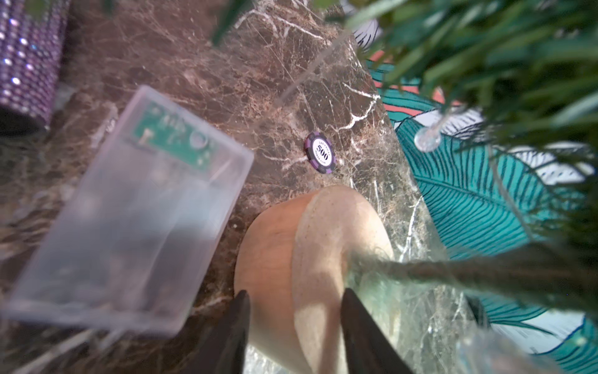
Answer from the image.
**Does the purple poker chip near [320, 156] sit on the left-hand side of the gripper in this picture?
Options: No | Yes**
No

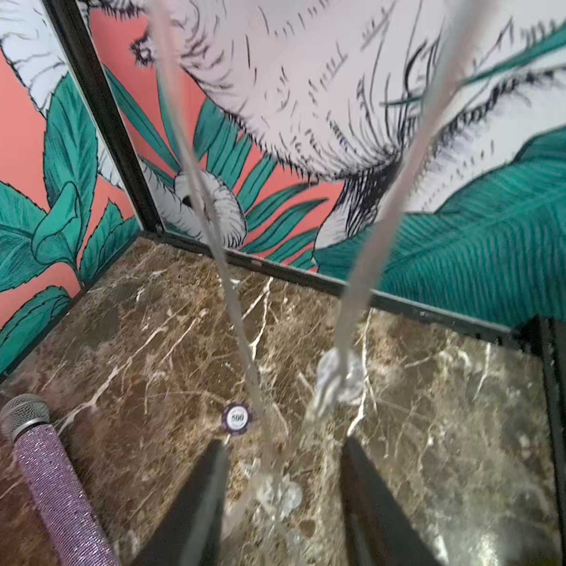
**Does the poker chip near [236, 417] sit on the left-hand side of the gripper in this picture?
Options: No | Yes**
Yes

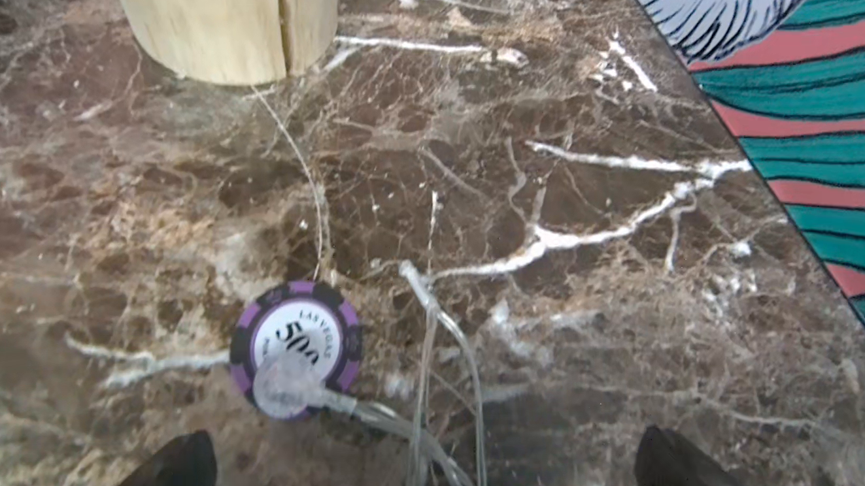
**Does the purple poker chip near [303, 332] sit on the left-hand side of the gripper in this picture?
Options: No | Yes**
Yes

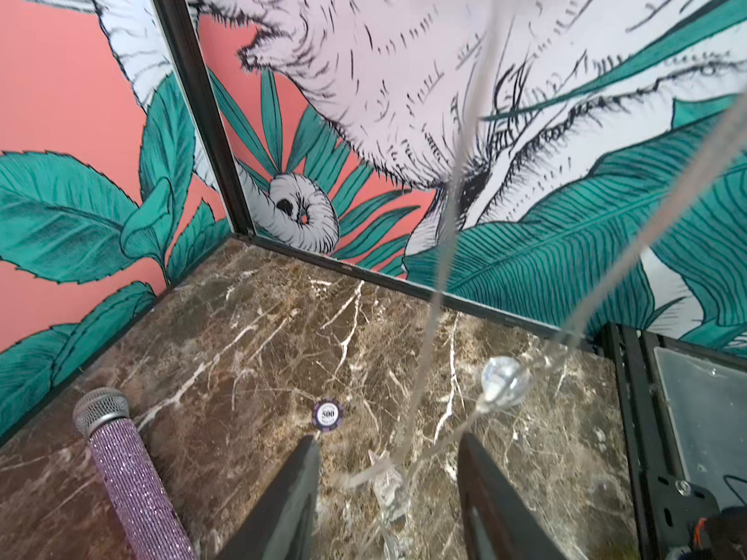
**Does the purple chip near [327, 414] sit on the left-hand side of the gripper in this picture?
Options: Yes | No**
Yes

